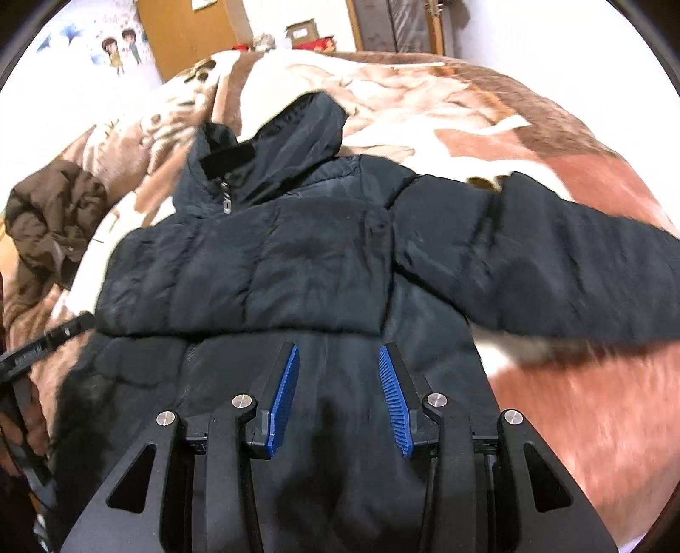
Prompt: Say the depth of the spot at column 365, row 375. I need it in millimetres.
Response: 159 millimetres

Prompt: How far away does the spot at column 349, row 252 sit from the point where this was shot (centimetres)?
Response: 20.2 centimetres

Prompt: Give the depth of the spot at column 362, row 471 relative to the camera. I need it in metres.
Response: 0.119 metres

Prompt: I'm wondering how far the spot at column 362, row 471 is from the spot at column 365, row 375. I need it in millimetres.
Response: 61 millimetres

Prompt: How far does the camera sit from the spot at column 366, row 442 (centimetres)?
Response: 13.0 centimetres

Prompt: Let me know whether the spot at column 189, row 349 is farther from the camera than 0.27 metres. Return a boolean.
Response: False

